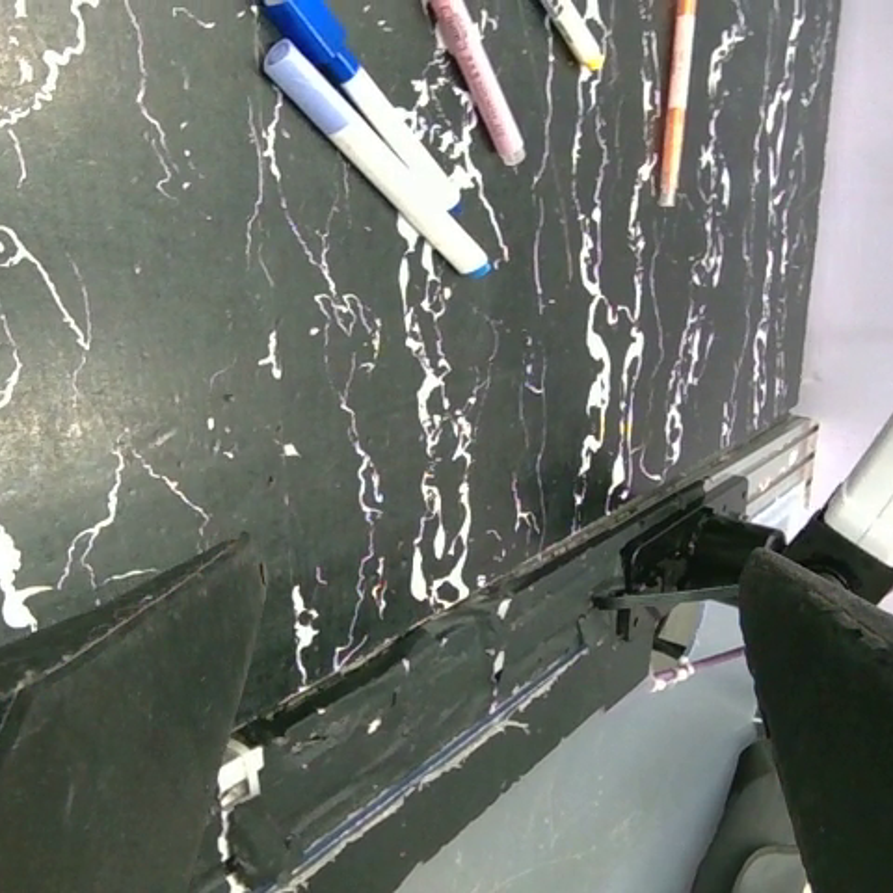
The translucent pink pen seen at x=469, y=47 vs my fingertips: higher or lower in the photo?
Higher.
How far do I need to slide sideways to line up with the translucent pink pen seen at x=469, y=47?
0.5 inches to the left.
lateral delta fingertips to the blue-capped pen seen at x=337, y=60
2.1 inches to the left.
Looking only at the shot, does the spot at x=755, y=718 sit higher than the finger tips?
No.
